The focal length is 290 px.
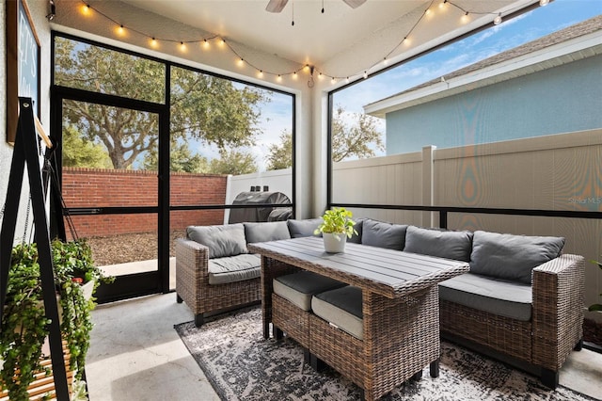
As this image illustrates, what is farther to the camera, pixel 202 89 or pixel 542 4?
pixel 202 89

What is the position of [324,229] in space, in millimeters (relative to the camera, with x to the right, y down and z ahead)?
(170, 212, 2174)

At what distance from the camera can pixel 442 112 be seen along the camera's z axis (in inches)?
133

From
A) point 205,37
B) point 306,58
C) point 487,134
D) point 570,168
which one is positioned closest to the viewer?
point 570,168

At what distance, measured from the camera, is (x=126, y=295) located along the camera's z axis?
3252 millimetres

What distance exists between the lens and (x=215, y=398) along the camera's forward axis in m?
1.69

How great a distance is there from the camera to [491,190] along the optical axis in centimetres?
288

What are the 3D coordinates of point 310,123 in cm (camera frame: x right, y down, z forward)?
(16, -123, 474)

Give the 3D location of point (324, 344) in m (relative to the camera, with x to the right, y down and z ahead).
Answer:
(0.14, 0.90, 1.84)

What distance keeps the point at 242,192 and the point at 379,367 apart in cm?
301

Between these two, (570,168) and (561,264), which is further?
(570,168)

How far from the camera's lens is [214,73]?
3844 millimetres

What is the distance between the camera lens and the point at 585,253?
2.38m

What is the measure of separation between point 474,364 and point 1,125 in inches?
120

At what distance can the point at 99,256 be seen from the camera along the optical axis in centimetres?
313

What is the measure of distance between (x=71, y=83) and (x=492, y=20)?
13.6 ft

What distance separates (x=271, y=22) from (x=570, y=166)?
129 inches

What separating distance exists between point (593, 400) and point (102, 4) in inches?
194

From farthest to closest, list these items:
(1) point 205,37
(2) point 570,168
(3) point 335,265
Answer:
(1) point 205,37 → (2) point 570,168 → (3) point 335,265

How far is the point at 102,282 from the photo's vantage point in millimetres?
3156

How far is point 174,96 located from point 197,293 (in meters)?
2.34

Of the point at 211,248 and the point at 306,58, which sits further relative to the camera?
the point at 306,58

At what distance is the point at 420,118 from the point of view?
3.61m
